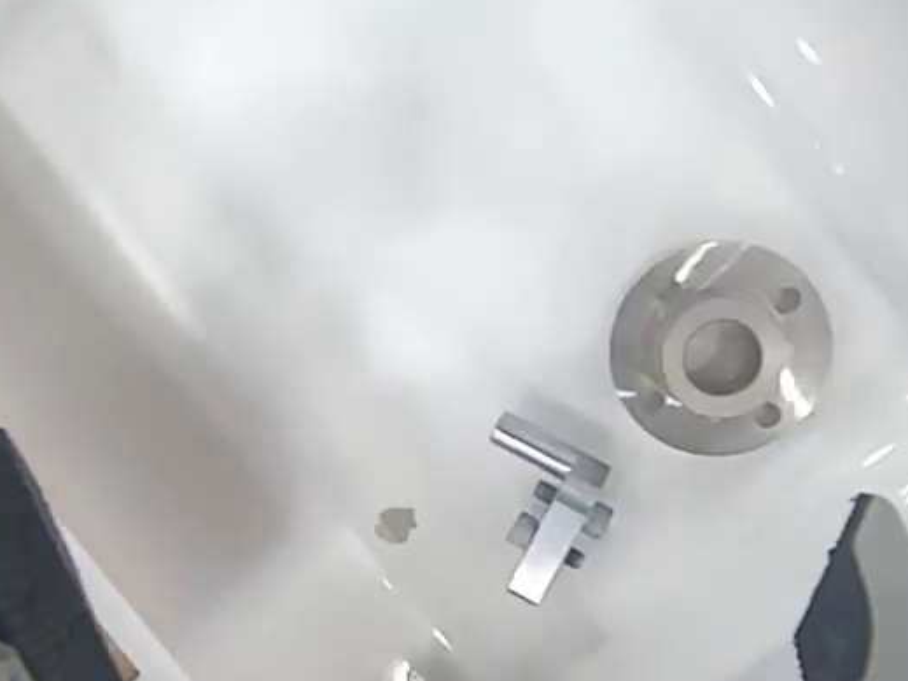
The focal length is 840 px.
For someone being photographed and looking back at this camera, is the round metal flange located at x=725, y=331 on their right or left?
left
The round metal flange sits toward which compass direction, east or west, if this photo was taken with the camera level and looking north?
east
